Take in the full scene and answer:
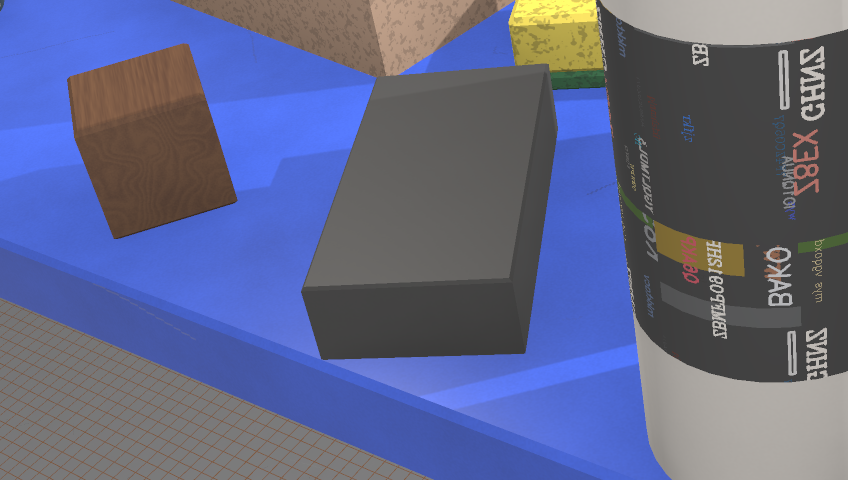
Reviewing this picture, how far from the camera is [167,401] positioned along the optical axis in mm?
1714

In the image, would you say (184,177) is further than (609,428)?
Yes

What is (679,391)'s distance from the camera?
0.923 feet

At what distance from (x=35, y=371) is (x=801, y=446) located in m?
1.652

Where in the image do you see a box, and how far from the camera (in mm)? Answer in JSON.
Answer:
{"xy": [437, 218], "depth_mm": 357}

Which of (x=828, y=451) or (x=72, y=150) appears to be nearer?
(x=828, y=451)

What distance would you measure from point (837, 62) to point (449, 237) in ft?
0.467

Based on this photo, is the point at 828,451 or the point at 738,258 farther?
the point at 828,451

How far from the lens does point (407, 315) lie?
1.125 ft

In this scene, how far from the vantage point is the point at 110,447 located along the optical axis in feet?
5.459

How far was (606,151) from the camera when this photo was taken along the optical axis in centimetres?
41.2

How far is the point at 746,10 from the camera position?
21.9cm

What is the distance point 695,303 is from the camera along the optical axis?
26.2cm

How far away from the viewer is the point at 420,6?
0.470m

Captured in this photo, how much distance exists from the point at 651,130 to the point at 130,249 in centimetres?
21.7

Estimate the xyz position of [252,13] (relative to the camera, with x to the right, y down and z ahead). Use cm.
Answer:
(-6.5, -8.5, 51.4)

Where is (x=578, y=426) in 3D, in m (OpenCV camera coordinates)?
(0.036, 0.044, 0.322)

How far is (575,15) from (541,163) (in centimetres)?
6.5
